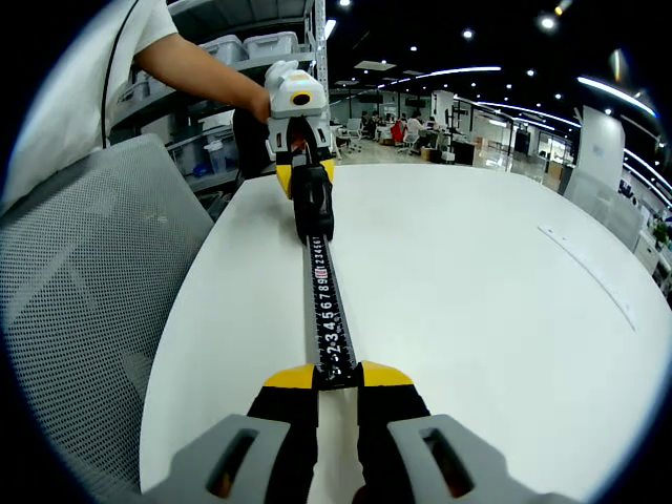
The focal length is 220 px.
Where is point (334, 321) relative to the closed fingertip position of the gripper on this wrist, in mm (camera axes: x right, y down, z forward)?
(-8, -19, 24)

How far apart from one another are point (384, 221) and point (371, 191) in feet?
0.415

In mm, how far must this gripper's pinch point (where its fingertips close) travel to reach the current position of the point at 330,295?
59

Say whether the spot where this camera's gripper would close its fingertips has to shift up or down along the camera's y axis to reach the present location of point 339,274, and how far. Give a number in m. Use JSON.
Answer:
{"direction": "up", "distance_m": 0.047}

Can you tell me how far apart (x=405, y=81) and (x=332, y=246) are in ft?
21.875

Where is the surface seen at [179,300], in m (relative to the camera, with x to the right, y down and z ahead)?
(-0.169, 0.043, 0.185)

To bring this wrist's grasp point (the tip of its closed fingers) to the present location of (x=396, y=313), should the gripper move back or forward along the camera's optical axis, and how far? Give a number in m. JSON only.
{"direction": "forward", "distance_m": 0.047}

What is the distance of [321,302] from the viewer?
0.165 meters

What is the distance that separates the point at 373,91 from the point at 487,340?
6.544 meters

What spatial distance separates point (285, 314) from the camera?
176 millimetres

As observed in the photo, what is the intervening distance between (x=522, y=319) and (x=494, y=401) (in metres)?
0.091

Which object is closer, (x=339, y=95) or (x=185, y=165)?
(x=185, y=165)

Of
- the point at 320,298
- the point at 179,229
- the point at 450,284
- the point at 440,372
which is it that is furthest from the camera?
the point at 179,229

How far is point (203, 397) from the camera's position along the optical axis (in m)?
0.110

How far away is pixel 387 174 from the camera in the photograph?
19.94 inches

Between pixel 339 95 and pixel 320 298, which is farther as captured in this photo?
pixel 339 95

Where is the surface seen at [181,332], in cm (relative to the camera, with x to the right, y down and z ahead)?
(-14.3, 6.5, 15.4)

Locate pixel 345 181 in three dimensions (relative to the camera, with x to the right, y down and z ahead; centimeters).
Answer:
(1.2, -17.2, 46.7)

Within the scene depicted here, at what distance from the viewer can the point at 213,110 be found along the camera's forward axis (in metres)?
1.826

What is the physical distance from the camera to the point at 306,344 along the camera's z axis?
15.2 centimetres

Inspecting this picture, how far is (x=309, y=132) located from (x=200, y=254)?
229mm

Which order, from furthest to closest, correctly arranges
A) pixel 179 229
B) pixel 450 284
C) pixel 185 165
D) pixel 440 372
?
1. pixel 185 165
2. pixel 179 229
3. pixel 450 284
4. pixel 440 372

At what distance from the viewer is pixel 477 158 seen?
152.14 inches

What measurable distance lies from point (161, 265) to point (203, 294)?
0.083m

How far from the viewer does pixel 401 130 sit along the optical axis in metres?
4.372

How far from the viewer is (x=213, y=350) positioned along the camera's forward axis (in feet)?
0.471

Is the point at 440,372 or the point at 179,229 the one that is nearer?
the point at 440,372
